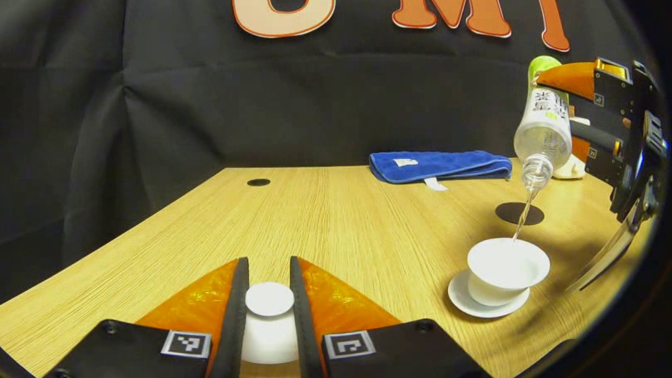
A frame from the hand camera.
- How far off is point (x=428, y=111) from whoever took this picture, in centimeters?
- 66.4 cm
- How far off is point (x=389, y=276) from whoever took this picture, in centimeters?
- 29.3 cm
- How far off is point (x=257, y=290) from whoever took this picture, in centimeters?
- 11.4 cm
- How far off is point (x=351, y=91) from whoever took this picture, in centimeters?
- 65.1 cm
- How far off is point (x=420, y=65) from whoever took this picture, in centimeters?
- 60.2 cm
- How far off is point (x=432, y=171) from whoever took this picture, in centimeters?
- 61.9 cm
